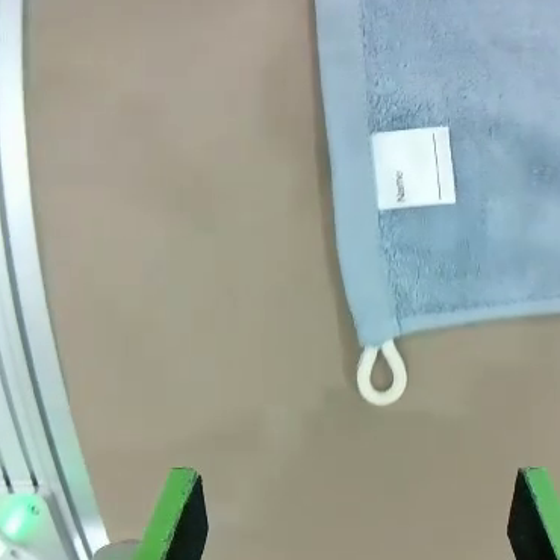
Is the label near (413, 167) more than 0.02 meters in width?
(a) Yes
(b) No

a

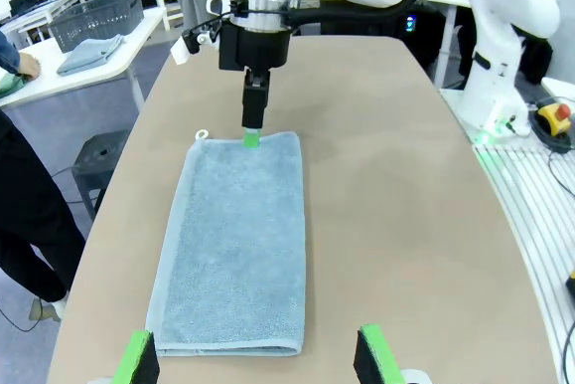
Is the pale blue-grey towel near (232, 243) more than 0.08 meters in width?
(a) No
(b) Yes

b

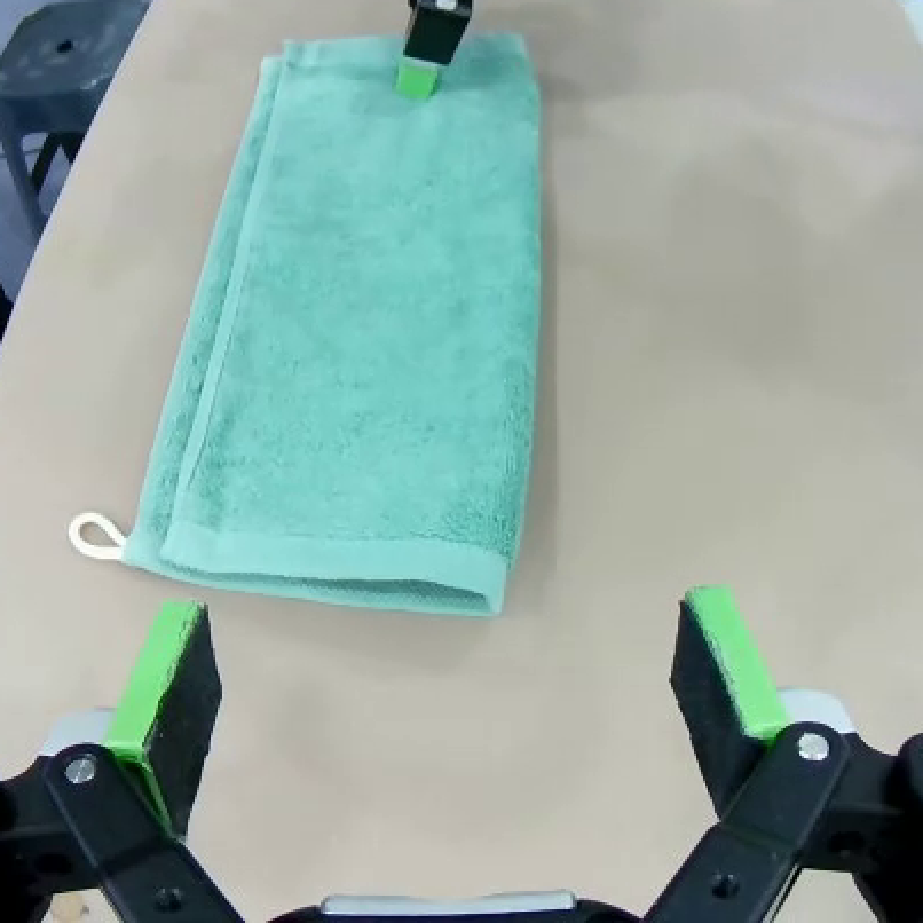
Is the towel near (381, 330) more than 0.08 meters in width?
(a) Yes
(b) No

a

